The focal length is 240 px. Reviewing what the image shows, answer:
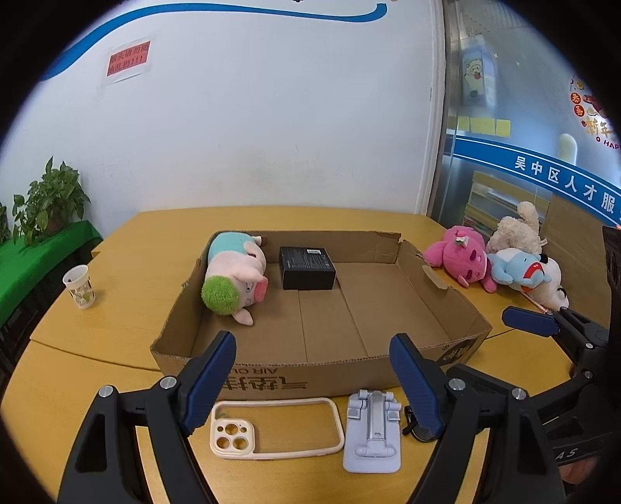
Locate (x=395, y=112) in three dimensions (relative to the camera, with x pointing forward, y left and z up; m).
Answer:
(0.832, -0.364, 0.682)

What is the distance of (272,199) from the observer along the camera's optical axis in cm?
97.1

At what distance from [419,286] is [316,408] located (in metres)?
0.34

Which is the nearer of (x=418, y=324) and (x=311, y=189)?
(x=418, y=324)

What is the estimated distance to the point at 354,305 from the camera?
1.433 feet

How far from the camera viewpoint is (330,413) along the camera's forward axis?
25.4cm

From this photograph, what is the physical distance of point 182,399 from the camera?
0.214 ft

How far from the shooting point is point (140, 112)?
25.23 inches

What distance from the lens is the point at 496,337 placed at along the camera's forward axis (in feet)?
1.22

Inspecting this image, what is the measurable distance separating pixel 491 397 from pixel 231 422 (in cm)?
25.7

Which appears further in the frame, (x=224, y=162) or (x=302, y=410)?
(x=224, y=162)

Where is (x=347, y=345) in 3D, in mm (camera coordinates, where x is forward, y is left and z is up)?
(351, -54, -118)

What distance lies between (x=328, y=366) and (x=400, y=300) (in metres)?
0.29

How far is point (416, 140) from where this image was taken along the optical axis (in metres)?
0.91

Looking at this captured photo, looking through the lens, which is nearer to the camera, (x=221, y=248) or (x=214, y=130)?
(x=221, y=248)

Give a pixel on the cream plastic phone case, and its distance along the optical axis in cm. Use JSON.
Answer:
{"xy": [276, 428], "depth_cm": 23.0}

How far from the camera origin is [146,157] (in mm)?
756

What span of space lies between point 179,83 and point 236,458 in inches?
44.71
